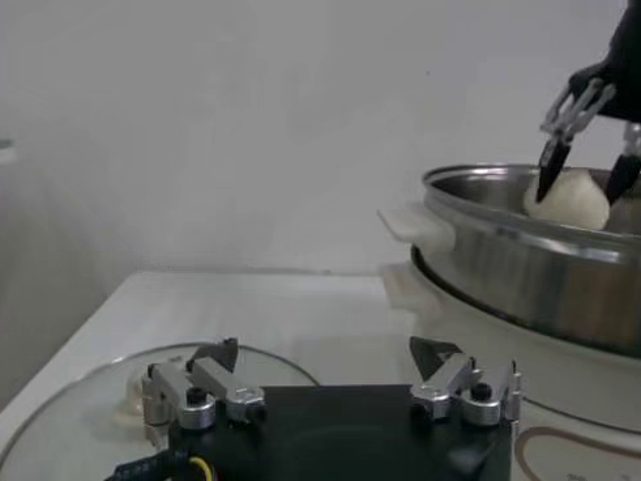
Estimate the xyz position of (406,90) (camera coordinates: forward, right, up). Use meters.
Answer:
(0.647, 0.128, 0.223)

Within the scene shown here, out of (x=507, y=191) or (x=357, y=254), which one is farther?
(x=357, y=254)

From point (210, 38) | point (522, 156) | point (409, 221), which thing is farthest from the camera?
point (522, 156)

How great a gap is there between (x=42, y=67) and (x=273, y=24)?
350 millimetres

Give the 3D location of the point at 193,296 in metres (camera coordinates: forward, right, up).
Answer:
(0.632, -0.190, -0.083)

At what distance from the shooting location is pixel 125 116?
0.645m

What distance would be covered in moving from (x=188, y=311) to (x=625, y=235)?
0.501 meters

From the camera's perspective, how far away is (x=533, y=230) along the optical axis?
10.49 inches

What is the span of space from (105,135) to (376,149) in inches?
16.67

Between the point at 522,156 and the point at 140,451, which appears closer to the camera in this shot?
the point at 140,451

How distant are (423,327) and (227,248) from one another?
0.433 m

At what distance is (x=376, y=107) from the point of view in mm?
654

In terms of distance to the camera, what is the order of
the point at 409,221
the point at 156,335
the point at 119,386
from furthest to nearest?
1. the point at 156,335
2. the point at 119,386
3. the point at 409,221

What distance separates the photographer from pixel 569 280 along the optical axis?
0.847 ft

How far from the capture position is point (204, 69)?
0.627 meters

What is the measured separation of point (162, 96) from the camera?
637 mm

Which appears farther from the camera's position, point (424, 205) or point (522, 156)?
point (522, 156)

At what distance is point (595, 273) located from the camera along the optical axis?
25.1cm

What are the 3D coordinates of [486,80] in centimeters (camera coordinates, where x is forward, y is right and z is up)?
(64.7, 24.5, 23.7)

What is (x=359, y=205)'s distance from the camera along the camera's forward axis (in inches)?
27.70

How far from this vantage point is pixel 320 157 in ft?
2.216

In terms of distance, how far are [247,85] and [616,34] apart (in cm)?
45.1

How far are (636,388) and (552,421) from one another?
56 millimetres
